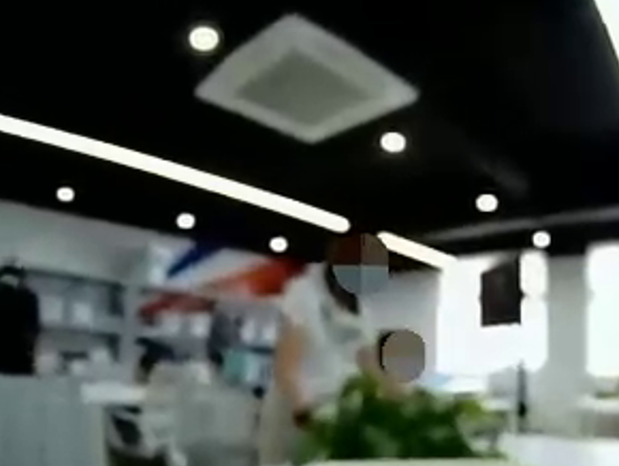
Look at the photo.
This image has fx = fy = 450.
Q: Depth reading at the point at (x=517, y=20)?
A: About 2.19 metres from the camera.
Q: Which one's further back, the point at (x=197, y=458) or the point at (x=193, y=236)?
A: It would be the point at (x=193, y=236).
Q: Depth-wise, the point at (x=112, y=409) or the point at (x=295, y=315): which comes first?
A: That would be the point at (x=295, y=315).
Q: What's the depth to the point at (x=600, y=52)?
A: I'd say 2.24 metres.
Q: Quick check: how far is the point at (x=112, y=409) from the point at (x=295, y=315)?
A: Estimated: 1.69 metres.
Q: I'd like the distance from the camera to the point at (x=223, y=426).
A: I'd say 2.65 metres.
